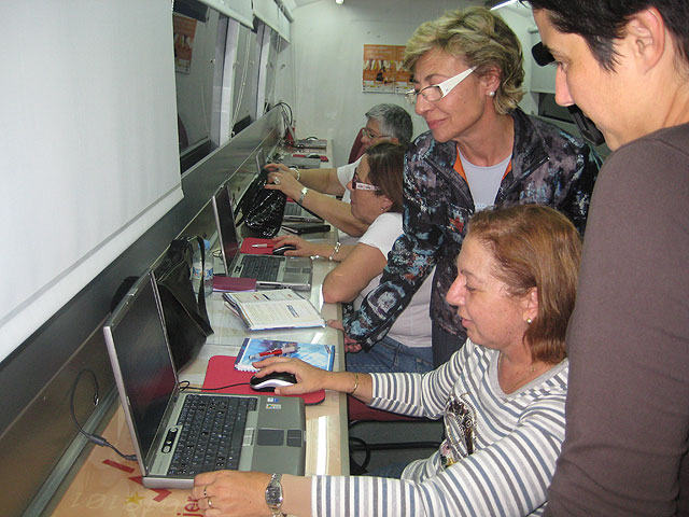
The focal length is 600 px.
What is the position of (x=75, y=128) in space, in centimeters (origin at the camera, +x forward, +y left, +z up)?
(113, 51, 25)

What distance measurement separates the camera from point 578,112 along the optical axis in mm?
992

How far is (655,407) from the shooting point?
533 millimetres

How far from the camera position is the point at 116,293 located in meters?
1.44

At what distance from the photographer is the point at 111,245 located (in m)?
1.36

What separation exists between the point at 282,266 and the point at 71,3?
1.53 meters

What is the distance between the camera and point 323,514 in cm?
108

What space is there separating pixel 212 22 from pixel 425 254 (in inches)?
83.1

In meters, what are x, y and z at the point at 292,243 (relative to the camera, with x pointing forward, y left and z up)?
(2.76, 0.24, 0.07)

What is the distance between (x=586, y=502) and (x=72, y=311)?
101 centimetres

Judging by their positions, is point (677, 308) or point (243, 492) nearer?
point (677, 308)

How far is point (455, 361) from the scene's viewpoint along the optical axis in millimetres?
1555

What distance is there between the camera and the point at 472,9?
73.9 inches

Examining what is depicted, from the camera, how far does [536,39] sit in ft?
21.7

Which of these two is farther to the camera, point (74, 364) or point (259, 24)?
point (259, 24)

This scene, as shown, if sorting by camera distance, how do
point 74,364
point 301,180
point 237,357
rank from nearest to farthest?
1. point 74,364
2. point 237,357
3. point 301,180

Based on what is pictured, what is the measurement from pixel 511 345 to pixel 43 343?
0.92 m

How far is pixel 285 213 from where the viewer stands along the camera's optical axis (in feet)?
11.7

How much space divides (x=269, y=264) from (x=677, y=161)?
2.10m

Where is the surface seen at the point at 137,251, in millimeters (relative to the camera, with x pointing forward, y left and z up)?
(1572, 545, 18)

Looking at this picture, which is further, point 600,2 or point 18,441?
point 18,441

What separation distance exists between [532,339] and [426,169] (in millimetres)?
887

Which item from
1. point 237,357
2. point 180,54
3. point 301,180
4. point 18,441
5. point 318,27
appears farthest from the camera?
point 318,27
